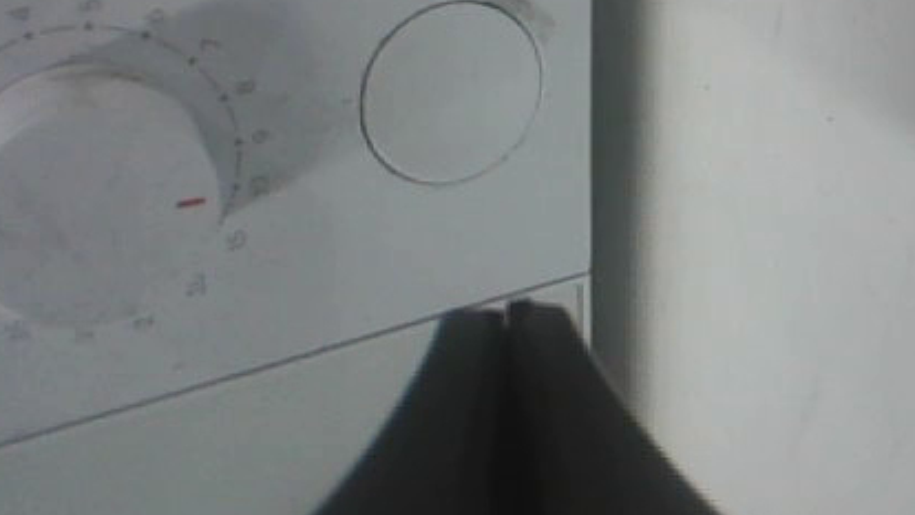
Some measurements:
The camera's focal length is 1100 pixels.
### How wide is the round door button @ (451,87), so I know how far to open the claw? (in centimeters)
3.5cm.

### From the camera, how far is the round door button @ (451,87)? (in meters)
0.200m.

